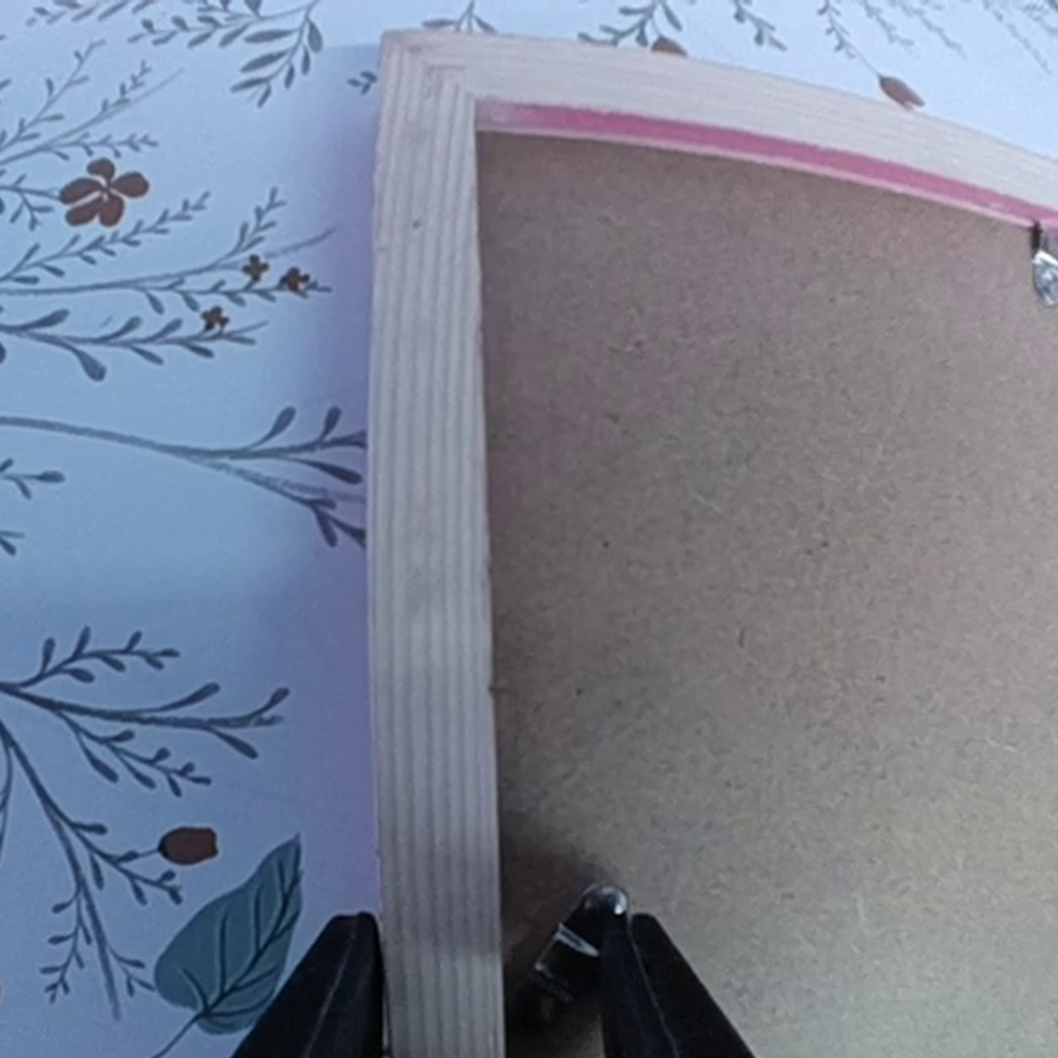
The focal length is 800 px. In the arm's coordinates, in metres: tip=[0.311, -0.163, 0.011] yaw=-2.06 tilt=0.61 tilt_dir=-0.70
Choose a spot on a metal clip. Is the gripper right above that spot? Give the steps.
Metal clip: pixel (1047, 262)
Where the gripper would land: (486, 936)
Gap right in the image ≈ 0.124 m
Gap up in the image ≈ 0.119 m
Image right, in the arm's axes = (cos(yaw), sin(yaw)) = (cos(-2.06), sin(-2.06)) = (-0.470, -0.883)
Image up, in the arm's axes = (-sin(yaw), cos(yaw)) = (0.883, -0.470)
Move = gap right * image right + gap up * image up = 0.124 * (-0.470, -0.883) + 0.119 * (0.883, -0.470) = (0.047, -0.165) m
New position = tip + move = (0.311, -0.163) + (0.047, -0.165) = (0.358, -0.328) m
Distance to move = sqrt(0.047^2 + (-0.165)^2) = 0.172 m
Lined up (within 0.02 m)? 0.172 >= 0.02, so no
